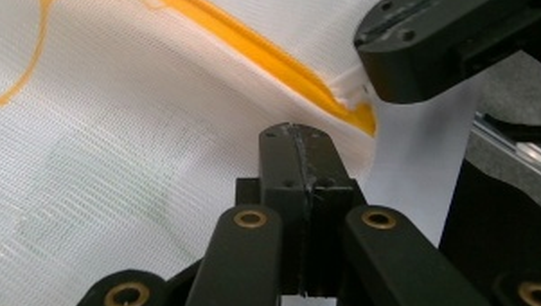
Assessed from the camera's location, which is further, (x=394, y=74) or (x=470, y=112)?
(x=470, y=112)

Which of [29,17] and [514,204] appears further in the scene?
[514,204]

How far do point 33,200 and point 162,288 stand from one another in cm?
5.3

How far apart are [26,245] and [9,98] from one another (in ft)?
0.128

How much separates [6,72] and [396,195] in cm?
11.6

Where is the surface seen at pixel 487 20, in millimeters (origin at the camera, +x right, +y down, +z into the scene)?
(48, -29, 88)

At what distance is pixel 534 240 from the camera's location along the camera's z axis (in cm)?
18.9

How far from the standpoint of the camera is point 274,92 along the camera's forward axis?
0.117 metres

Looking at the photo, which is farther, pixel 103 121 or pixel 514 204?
pixel 514 204

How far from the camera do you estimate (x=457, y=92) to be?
0.151 metres

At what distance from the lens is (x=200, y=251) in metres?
0.096

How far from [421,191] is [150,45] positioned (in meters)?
0.096

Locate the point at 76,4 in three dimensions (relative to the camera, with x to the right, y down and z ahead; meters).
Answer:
(-0.059, -0.045, 0.115)

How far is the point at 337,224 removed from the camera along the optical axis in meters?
0.075

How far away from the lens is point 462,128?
0.144m

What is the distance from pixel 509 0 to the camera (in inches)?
3.36

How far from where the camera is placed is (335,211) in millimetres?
75
